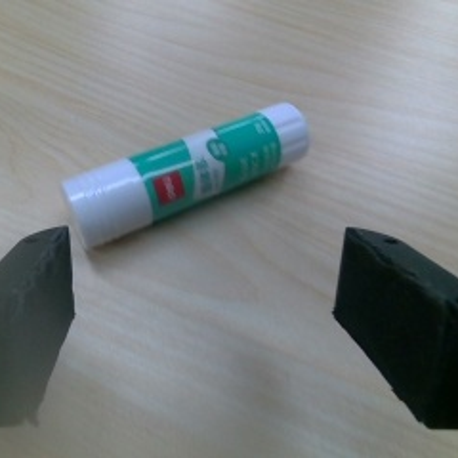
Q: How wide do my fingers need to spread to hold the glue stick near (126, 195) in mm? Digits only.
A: 24
